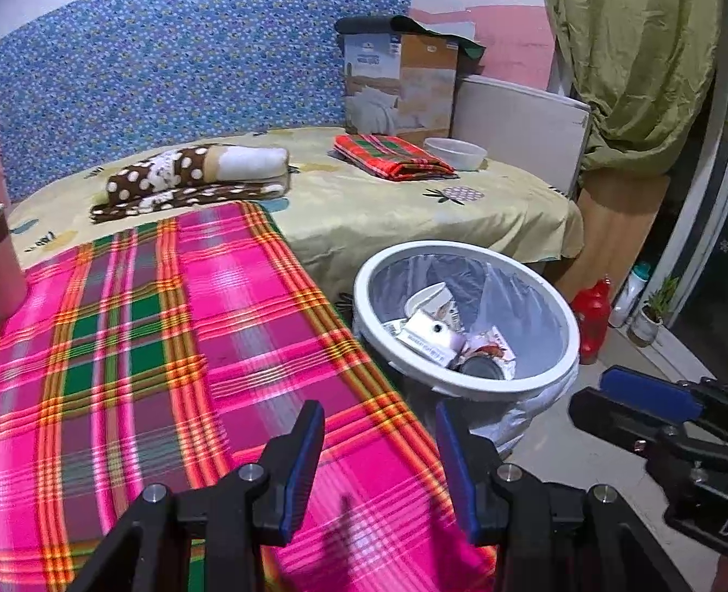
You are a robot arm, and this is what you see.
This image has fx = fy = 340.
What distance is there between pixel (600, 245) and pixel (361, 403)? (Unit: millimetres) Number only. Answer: 1089
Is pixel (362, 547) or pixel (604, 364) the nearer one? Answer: pixel (362, 547)
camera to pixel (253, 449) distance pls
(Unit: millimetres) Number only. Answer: 187
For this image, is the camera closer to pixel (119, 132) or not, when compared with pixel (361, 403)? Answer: Nope.
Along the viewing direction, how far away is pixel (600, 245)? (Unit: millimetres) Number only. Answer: 921
